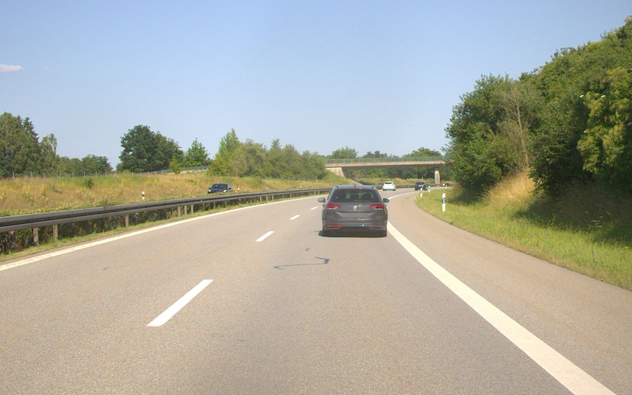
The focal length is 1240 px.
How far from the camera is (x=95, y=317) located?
43.4 feet

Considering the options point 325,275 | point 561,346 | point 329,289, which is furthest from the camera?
point 325,275

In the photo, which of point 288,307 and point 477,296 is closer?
point 288,307

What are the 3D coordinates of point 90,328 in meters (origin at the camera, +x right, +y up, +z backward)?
(-2.25, -1.30, -12.38)

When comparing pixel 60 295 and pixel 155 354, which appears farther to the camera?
pixel 60 295

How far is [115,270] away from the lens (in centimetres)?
1995

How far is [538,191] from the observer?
56.5 m

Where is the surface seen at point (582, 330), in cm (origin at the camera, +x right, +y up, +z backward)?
(272, -136, -1264)

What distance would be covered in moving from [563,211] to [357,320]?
3409cm

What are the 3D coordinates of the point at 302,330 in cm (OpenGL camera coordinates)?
(-13, -132, -1239)

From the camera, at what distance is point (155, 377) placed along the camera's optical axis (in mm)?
9532

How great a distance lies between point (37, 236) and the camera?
28748mm

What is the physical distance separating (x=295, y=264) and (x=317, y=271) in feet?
4.09

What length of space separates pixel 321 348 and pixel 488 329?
224 centimetres

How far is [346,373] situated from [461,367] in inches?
40.3

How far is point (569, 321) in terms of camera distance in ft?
44.2

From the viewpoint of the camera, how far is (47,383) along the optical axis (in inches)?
359

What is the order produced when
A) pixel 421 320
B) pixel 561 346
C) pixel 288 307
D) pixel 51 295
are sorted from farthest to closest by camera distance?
pixel 51 295, pixel 288 307, pixel 421 320, pixel 561 346

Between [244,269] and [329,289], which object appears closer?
[329,289]

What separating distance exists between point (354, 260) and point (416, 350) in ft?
39.8

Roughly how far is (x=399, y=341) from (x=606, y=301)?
4838mm

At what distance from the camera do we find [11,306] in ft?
46.9

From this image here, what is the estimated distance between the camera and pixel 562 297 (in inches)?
641
